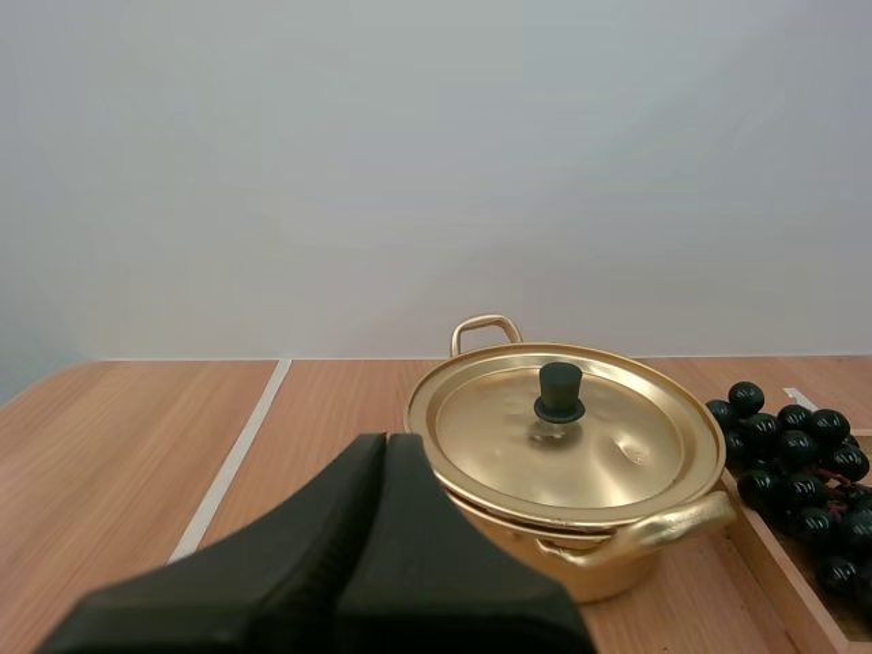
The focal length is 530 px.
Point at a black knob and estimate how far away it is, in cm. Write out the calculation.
Position in the image: (562, 393)
Edges: (559, 363), (559, 423)
Apparent size = 423 - 363 = 60 px
Real size ≈ 3.2 cm
Depth = focal length × real size / apparent size = 530 × 3.2 / 60 = 28.3 cm
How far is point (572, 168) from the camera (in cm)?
42.9
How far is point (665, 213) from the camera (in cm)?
44.5
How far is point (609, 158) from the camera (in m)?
0.426
